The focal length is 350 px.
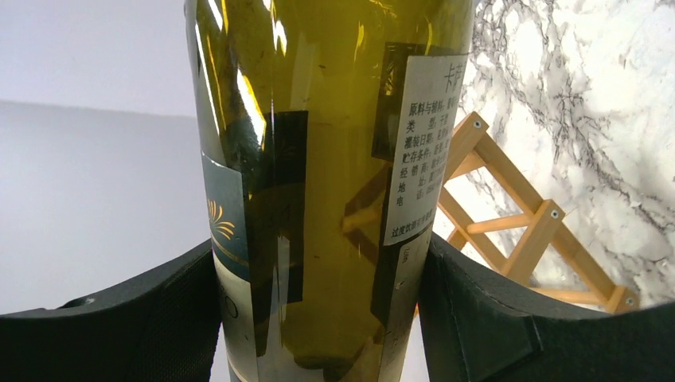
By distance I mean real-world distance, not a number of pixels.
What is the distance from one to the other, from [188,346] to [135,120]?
2.389 ft

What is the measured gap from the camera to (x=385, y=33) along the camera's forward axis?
6.6cm

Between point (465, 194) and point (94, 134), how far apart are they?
68.3 cm

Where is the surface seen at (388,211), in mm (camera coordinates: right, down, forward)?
(12, 4, 84)

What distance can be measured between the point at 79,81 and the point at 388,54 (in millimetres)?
760

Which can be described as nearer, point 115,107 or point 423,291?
point 423,291

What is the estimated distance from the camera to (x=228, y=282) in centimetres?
9.6

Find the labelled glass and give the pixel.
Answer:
(317, 159)

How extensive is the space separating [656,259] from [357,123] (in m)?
0.357

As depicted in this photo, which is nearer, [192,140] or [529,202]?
[529,202]

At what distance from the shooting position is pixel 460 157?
10.95 inches

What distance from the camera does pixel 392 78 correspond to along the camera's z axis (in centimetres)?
7.0

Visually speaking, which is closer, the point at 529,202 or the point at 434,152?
the point at 434,152

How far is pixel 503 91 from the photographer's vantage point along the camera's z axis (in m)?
0.475

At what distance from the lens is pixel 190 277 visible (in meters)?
0.098

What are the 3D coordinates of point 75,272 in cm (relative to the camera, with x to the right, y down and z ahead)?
(-40.7, 11.9, 52.2)

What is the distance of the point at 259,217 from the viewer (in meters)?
0.082

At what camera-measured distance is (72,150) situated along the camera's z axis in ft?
2.029
